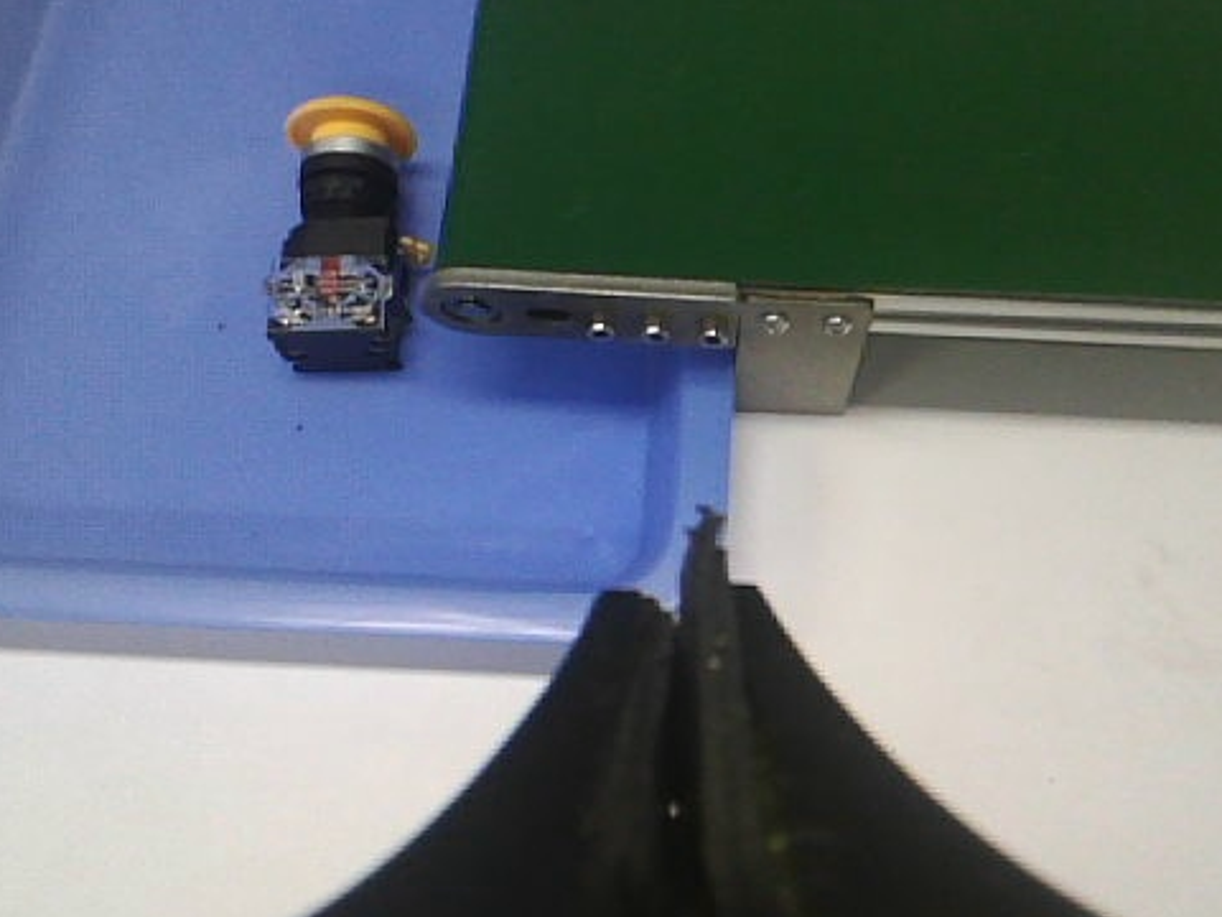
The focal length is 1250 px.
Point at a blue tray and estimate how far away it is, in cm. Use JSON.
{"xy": [14, 210], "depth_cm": 39.7}
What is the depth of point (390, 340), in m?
0.358
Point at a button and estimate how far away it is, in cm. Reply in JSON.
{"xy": [339, 243], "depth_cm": 36.1}
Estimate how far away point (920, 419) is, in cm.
36.8
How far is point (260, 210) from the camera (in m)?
0.398
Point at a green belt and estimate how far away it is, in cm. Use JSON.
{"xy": [981, 82], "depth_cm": 33.2}
